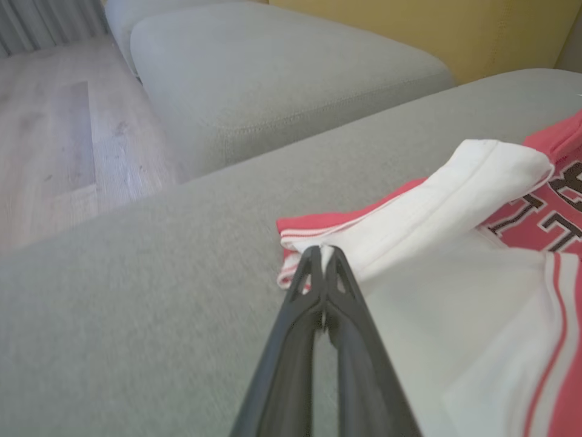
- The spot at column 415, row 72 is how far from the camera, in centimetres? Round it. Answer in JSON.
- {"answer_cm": 56}
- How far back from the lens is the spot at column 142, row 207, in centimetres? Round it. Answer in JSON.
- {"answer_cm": 28}
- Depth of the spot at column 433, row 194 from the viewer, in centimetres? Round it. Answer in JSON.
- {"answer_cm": 14}
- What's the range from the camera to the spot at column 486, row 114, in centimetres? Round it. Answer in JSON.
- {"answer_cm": 33}
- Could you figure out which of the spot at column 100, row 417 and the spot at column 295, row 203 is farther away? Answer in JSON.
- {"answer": "spot at column 295, row 203"}
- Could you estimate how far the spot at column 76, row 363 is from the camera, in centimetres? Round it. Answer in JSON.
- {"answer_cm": 17}
